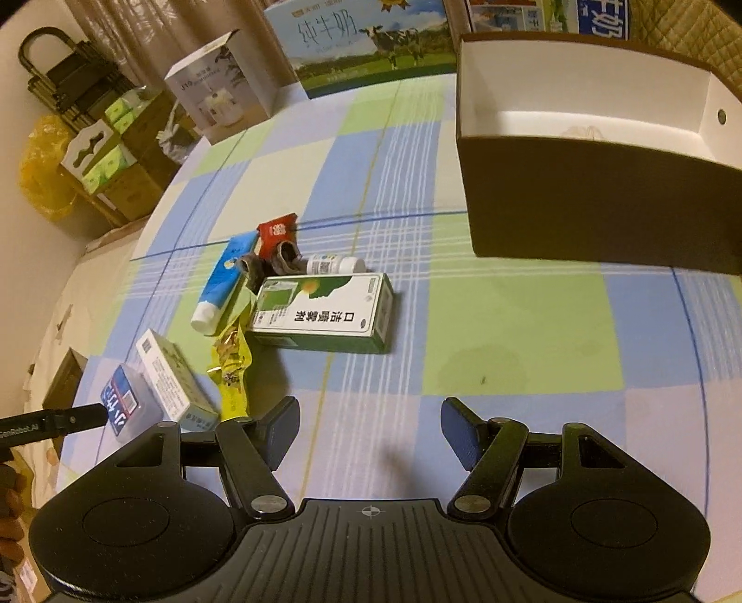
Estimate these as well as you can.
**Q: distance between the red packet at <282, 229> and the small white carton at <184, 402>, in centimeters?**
~19.9cm

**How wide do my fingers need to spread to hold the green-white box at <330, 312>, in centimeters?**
~6.1cm

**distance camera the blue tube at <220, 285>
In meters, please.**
~0.337m

